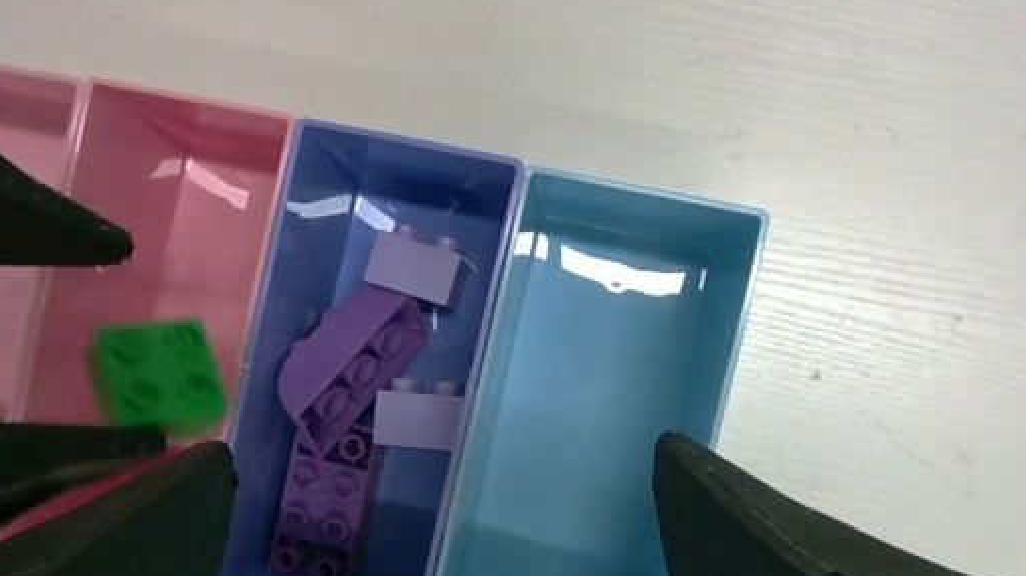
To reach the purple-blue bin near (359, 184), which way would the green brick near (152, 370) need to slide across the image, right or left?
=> right
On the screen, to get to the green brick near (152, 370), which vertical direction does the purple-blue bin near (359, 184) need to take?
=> down
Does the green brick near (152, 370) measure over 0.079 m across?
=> no
